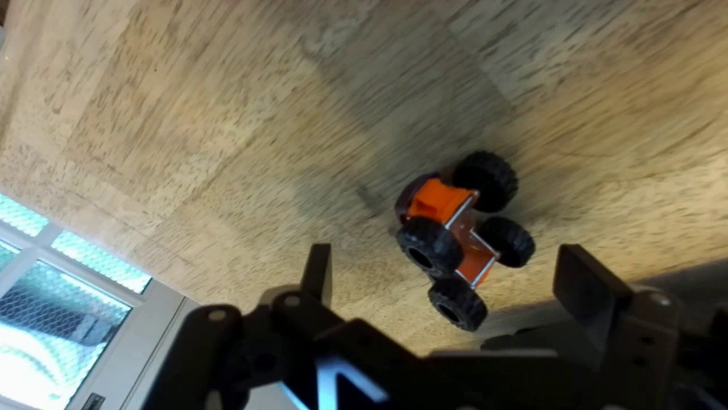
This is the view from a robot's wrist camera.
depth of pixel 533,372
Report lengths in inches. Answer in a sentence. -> The picture puts pixel 533,372 at a depth of 3.6 in.
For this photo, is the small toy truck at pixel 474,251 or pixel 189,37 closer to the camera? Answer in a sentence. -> Between the small toy truck at pixel 474,251 and pixel 189,37, the lens is nearest to pixel 189,37.
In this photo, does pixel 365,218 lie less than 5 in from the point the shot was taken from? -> Nope
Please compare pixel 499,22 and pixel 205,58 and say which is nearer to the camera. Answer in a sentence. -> The nearer to the camera, of pixel 499,22 and pixel 205,58, is pixel 499,22.
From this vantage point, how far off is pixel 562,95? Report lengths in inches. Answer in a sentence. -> Looking through the camera, pixel 562,95 is about 6.3 in away.
